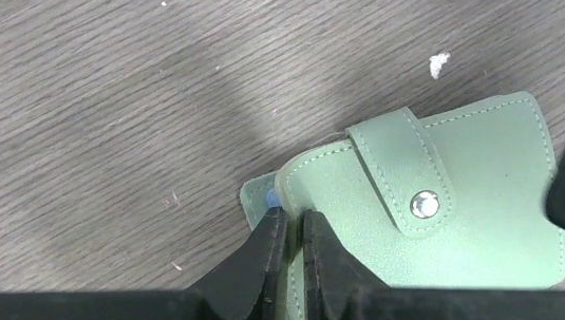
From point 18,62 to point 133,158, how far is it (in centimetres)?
4.4

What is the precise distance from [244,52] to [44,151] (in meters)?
0.07

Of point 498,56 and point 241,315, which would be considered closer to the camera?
point 241,315

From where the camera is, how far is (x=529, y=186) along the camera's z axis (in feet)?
0.52

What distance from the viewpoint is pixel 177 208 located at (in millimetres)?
153

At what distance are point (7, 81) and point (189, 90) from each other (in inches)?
2.12

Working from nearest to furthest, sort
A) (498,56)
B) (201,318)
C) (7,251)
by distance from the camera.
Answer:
(201,318) < (7,251) < (498,56)

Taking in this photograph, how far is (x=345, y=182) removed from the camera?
0.15 meters

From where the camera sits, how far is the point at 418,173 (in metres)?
0.15

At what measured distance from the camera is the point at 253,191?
0.15 metres

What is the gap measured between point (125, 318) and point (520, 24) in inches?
7.20

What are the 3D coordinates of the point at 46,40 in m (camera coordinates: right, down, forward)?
(-0.072, -0.037, 0.142)

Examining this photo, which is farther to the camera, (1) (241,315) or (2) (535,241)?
(2) (535,241)

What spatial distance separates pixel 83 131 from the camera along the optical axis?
146 mm

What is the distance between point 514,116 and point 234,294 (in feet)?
0.41

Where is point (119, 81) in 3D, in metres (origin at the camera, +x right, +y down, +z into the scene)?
(-0.051, -0.025, 0.147)

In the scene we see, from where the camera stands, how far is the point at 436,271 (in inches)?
6.23

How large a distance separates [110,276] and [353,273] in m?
0.09

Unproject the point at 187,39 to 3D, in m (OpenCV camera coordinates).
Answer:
(-0.031, -0.039, 0.150)

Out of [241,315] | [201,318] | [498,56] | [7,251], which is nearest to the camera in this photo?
[201,318]

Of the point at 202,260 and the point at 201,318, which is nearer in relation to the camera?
the point at 201,318

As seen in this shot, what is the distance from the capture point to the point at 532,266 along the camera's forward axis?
161 millimetres

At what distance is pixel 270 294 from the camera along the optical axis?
0.295 feet
